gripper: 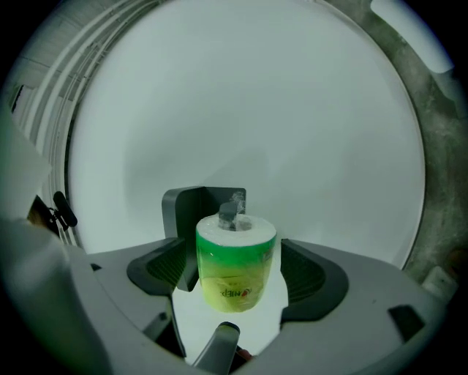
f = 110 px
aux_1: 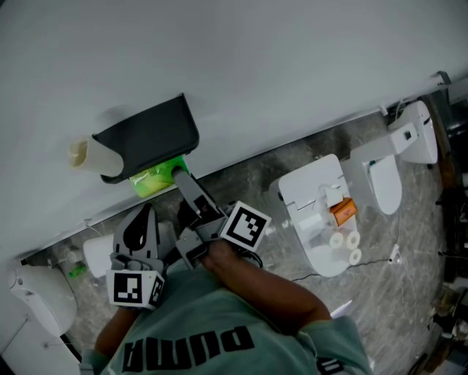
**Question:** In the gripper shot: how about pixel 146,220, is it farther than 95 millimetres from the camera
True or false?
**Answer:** True.

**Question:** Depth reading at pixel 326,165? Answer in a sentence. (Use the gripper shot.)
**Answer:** From where the picture was taken, pixel 326,165 is about 166 millimetres away.

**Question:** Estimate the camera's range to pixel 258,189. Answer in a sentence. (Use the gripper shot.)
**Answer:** Pixel 258,189 has a depth from the camera of 188 millimetres.

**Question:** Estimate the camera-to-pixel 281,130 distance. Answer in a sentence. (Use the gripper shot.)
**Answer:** The distance between the lens and pixel 281,130 is 175 millimetres.

